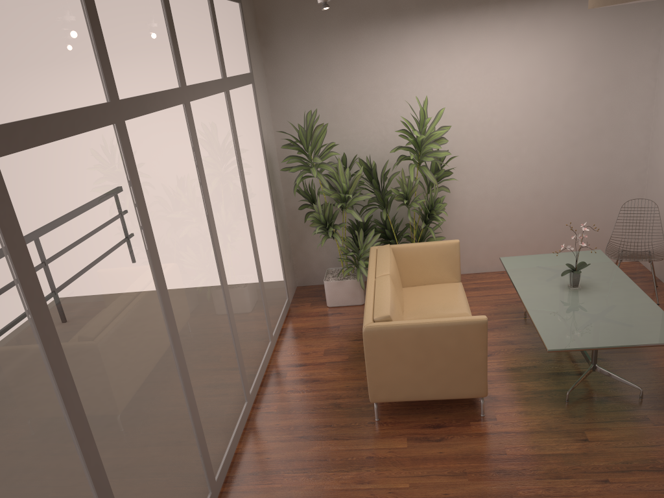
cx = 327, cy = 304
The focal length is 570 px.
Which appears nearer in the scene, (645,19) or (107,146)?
(107,146)

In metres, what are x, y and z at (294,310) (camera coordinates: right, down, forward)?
(-0.37, 0.06, 6.40)

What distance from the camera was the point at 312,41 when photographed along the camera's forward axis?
5898 mm

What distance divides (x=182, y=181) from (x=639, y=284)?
15.8ft

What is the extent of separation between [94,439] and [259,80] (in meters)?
4.46

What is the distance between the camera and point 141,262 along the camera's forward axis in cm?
291

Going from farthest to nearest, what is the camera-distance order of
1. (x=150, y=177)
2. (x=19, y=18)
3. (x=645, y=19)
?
(x=645, y=19) > (x=150, y=177) > (x=19, y=18)

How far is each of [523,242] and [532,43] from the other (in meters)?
2.08

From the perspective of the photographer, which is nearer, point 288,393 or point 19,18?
point 19,18

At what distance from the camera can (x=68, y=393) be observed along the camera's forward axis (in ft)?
7.22

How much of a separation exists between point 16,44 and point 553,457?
12.0 ft

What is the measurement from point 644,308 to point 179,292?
3362 millimetres

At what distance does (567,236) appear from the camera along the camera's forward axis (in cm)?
648

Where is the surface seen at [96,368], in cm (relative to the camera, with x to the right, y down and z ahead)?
(-98, 27, 242)

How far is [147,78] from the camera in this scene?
3.13 m

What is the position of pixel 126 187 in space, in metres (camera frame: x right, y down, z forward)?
(-0.98, -0.57, 2.80)

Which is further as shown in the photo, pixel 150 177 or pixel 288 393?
pixel 288 393

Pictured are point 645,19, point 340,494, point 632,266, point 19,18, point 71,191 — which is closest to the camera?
point 19,18

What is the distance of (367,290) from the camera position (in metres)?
4.62

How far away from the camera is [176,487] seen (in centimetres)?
313

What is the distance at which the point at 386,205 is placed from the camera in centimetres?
601

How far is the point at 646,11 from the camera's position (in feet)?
18.1

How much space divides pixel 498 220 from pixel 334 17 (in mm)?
2789
